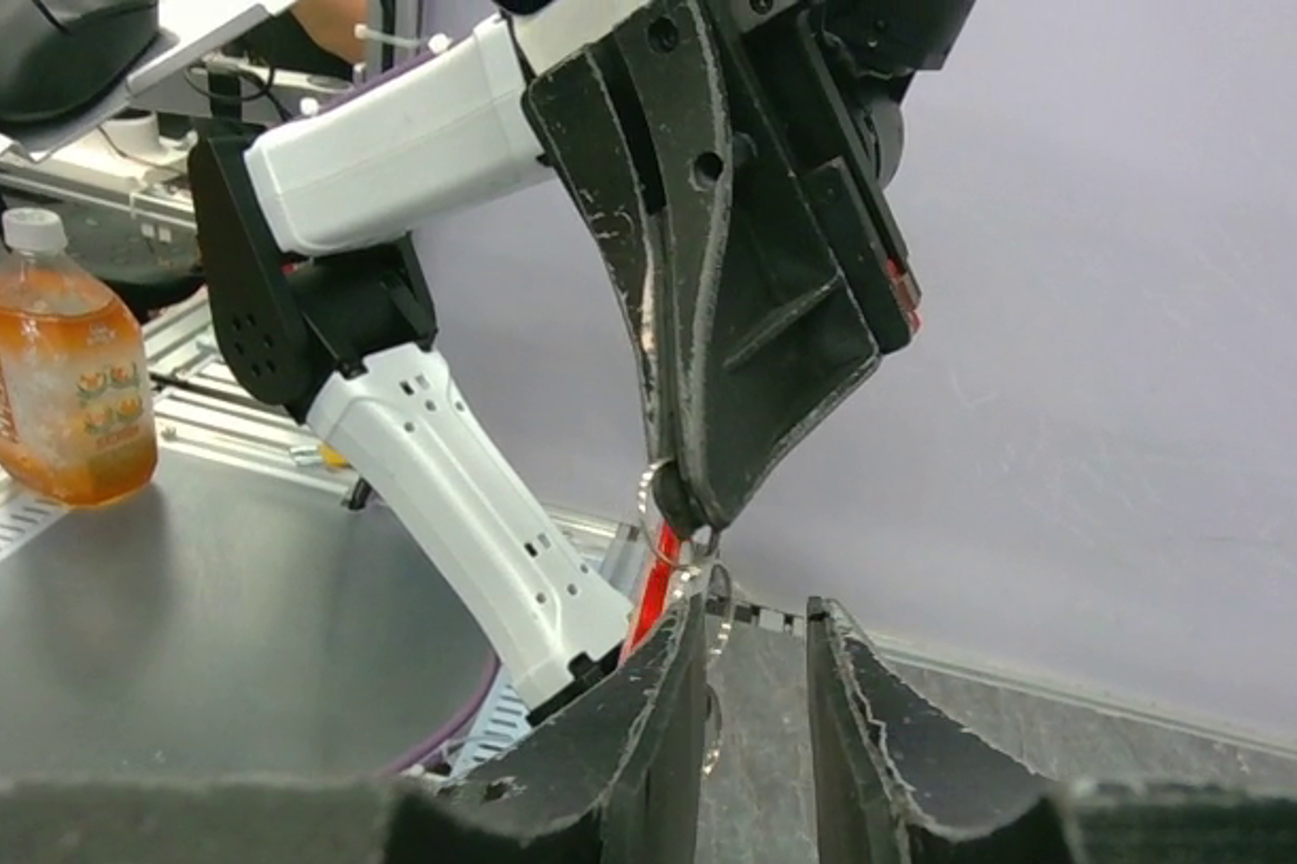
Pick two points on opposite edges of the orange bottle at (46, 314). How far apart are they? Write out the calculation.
Real size: about 20.1 cm
Endpoints: (21, 209), (91, 505)
Size in the image = sqrt((91 - 21)^2 + (505 - 209)^2) = 304 px
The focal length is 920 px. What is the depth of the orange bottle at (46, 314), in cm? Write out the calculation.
Distance from the camera = focal length * real size / size in the image = 920 * 20.1 / 304 = 60.8 cm
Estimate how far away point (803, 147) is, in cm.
23.1
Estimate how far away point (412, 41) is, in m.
0.597
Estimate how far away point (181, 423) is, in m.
0.762
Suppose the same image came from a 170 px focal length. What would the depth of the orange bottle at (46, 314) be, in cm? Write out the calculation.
Distance from the camera = focal length * real size / size in the image = 170 * 20.1 / 304 = 11.2 cm
